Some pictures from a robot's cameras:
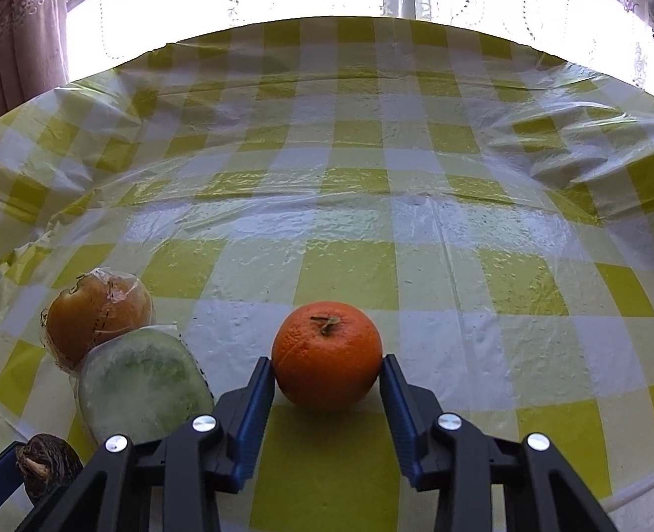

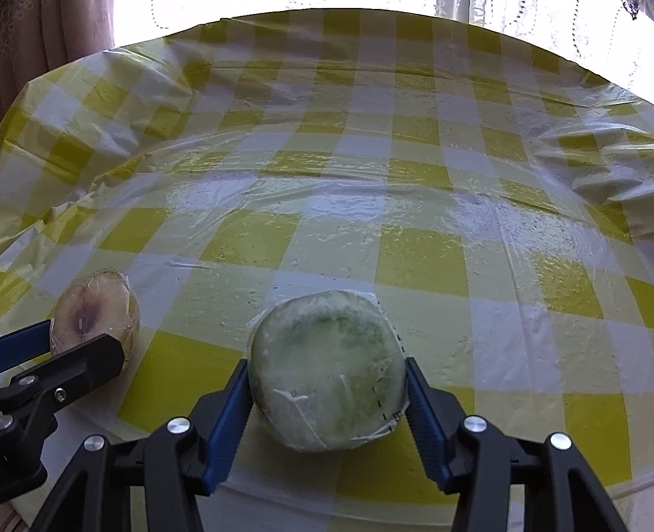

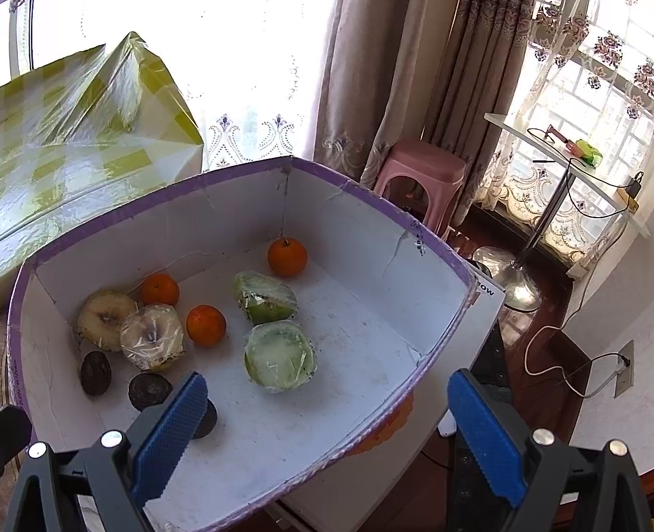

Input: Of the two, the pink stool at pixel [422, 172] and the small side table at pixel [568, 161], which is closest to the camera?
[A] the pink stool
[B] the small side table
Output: B
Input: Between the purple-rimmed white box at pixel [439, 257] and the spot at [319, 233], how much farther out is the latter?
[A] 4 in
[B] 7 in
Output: A
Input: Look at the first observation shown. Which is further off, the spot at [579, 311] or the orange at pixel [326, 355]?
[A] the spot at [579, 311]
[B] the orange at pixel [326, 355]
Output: A
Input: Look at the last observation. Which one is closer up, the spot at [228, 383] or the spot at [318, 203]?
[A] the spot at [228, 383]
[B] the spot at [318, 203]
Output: A
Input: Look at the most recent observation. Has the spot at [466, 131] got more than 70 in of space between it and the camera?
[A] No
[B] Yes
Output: A
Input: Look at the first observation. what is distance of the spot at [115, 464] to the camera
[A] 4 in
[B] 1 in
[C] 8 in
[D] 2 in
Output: D
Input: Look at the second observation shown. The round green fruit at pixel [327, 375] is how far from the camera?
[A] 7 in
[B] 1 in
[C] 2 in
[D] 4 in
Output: D
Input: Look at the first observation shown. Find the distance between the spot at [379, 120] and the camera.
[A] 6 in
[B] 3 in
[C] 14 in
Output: C
